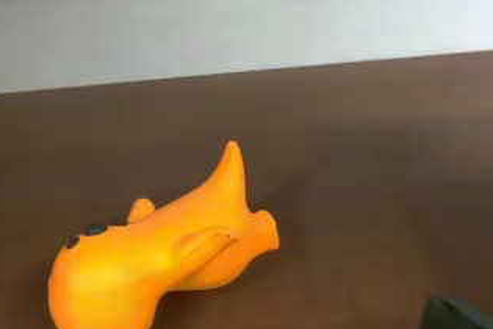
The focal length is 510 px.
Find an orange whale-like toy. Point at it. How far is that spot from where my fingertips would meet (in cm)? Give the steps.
Where the fingertips would meet: pixel (177, 324), depth: about 9.5 cm
Orange whale-like toy: pixel (185, 245), depth: about 28.2 cm
Forward = object depth - fingertip depth = 28.2 - 9.5 = 18.7 cm
Right of the fingertips: about 0.2 cm
Down from the fingertips: about 2.2 cm
Distance = sqrt(forward^2 + right^2 + down^2) = sqrt(18.7^2 + 0.2^2 + 2.2^2) = 18.8 cm
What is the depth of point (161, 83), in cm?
62.4
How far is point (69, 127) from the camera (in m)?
0.550
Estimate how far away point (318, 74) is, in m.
0.588
